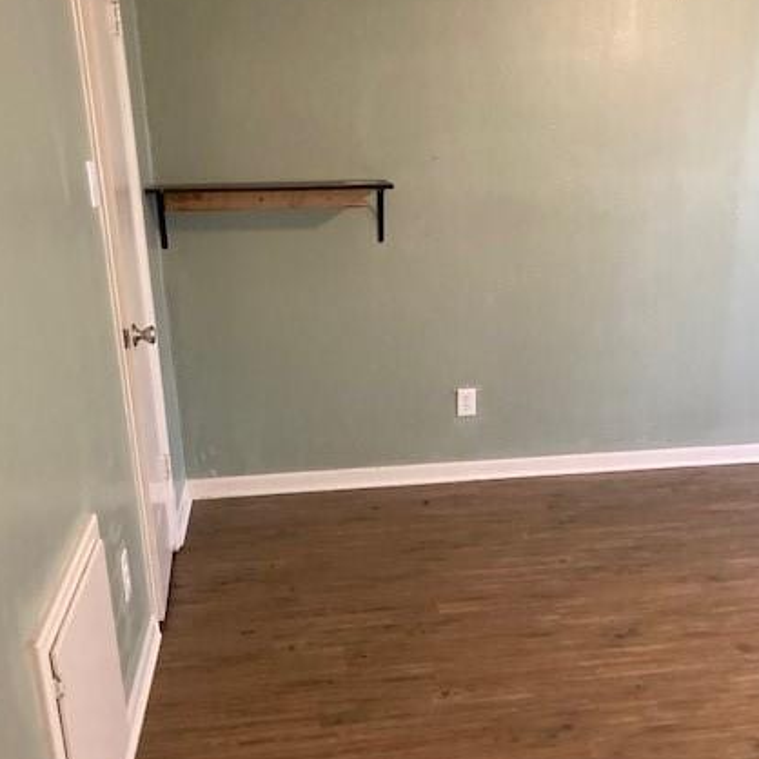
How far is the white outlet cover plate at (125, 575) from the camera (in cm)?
241.6
